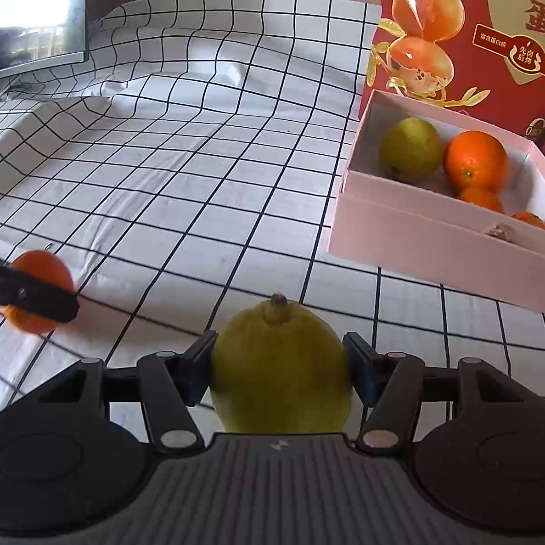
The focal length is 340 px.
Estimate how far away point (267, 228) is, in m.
0.255
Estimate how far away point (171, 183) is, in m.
0.292
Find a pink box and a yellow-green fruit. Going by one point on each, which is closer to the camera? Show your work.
Pink box: pixel (396, 227), depth ≈ 20.4 cm
Yellow-green fruit: pixel (279, 363), depth ≈ 9.7 cm
Comparison: 9.7 < 20.4
Closer: yellow-green fruit
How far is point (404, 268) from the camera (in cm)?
22.4
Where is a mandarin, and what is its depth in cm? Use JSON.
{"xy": [476, 160], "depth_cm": 26.1}
